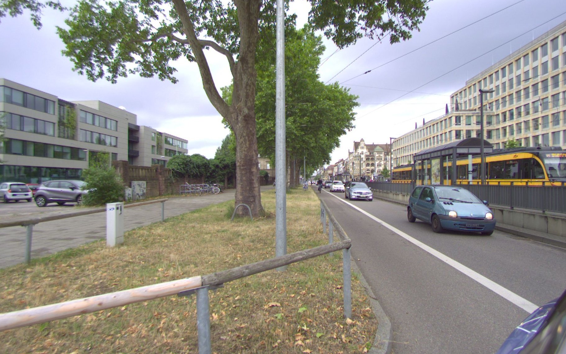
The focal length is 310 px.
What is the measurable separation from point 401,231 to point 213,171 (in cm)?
2975

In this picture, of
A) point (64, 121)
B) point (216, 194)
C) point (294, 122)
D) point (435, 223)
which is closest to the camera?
point (435, 223)

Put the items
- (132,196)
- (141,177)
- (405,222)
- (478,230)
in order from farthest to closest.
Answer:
(141,177) > (132,196) > (405,222) > (478,230)

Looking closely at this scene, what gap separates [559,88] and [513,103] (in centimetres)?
1490

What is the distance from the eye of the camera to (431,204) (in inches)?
388

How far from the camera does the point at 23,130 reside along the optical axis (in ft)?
160

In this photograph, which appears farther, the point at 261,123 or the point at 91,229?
the point at 261,123

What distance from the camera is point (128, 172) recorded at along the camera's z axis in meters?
19.3

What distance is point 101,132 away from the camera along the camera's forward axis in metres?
67.8

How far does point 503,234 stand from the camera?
9.28m

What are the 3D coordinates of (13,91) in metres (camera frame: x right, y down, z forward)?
(-42.12, -12.83, 47.59)

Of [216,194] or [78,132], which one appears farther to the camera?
[78,132]

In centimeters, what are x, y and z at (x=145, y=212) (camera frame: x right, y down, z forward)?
(-579, 147, 1292)

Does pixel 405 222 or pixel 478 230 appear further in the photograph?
pixel 405 222

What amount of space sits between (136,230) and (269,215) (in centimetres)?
463

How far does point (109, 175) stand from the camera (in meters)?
16.4

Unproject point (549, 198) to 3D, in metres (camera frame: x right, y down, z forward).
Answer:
(7.81, 0.61, 9.11)

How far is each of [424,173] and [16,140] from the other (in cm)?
5877

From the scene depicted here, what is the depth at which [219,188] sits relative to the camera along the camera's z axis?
30.1 meters

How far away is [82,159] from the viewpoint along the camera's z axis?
2475 inches

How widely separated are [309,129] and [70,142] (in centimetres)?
5193

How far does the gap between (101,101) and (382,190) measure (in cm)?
7457

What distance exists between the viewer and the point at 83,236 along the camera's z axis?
7.84m
